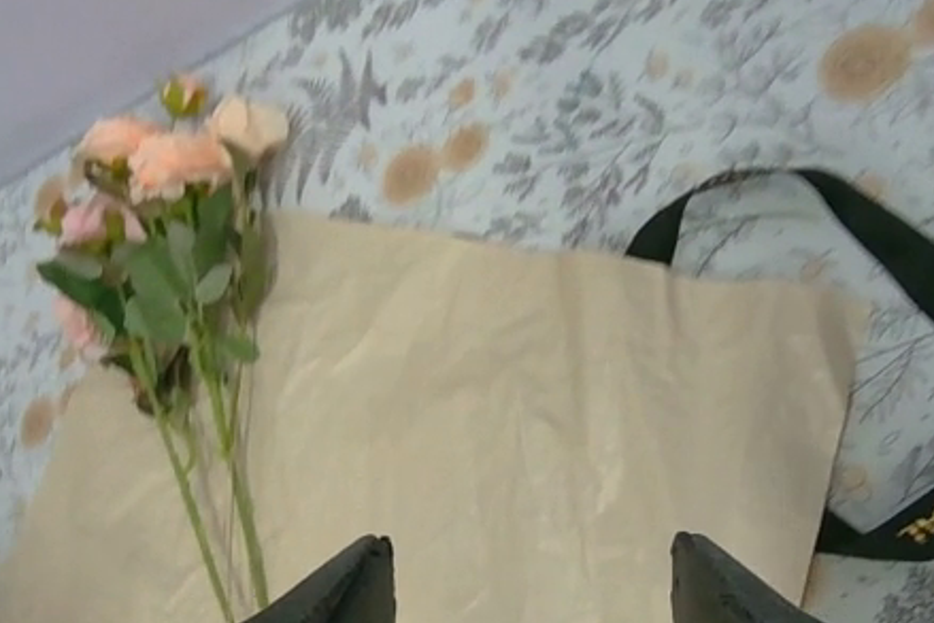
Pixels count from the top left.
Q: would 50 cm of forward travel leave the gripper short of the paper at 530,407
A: no
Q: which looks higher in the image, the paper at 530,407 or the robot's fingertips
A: the paper at 530,407
